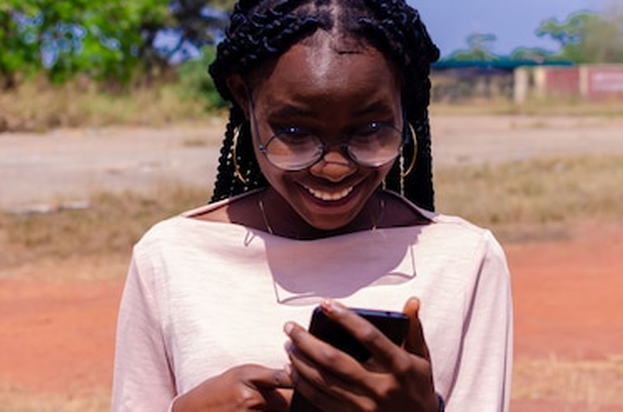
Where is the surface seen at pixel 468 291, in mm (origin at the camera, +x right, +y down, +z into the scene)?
(198, 107, 1788)

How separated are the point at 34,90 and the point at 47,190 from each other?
1101cm

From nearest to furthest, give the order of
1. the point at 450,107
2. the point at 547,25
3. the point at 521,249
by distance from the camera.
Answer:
1. the point at 521,249
2. the point at 450,107
3. the point at 547,25

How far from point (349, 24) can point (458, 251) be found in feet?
1.06

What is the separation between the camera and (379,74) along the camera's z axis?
5.93 feet

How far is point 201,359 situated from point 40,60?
82.6ft

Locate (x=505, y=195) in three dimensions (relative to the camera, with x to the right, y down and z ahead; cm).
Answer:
(165, -8, 1208)

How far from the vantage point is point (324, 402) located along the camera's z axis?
155 centimetres

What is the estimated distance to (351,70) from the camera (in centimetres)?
178

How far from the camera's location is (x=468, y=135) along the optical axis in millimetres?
22737

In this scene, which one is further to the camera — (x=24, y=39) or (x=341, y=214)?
(x=24, y=39)

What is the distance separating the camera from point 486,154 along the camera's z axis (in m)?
18.4

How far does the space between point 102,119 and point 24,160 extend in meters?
7.45

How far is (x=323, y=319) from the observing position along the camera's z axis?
152 centimetres

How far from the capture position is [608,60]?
56098 millimetres

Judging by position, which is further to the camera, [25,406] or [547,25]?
[547,25]

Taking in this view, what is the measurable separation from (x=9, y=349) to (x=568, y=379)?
270 cm

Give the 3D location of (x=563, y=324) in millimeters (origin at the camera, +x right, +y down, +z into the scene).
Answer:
(1323, 622, 7447)

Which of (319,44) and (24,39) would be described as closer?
(319,44)

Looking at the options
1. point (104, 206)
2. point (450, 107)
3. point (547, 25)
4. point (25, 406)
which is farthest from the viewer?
point (547, 25)

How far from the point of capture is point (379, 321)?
151cm

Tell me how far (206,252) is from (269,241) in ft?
0.27

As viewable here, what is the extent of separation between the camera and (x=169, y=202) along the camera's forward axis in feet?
38.8
